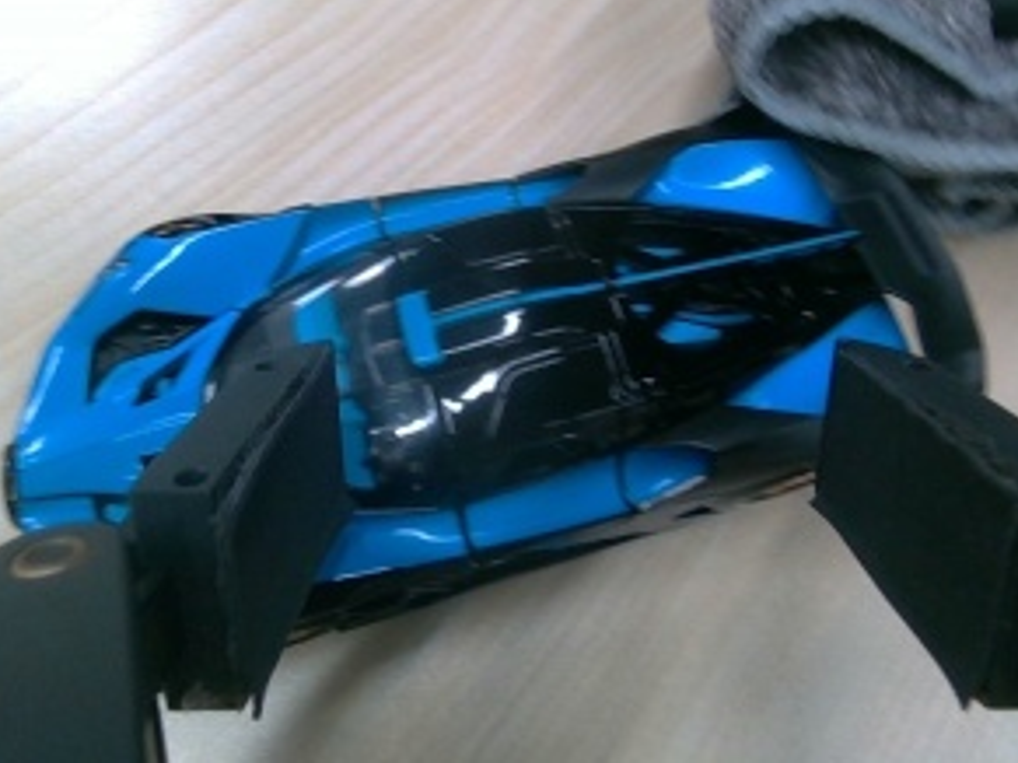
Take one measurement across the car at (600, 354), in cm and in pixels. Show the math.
Actual size ≈ 14.1 cm
Opposite edges: (10, 473), (956, 283)
Size in pixels = √((956 - 10)² + (473 - 283)²) = 965 px
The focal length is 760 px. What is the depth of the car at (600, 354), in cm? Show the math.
Depth = focal length · actual size / size in pixels = 760 · 14.1 / 965 = 11.1 cm
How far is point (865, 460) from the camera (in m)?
0.085
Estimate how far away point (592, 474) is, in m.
0.114
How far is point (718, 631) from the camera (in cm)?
13.1
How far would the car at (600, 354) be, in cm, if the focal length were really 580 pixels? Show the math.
Depth = focal length · actual size / size in pixels = 580 · 14.1 / 965 = 8.5 cm
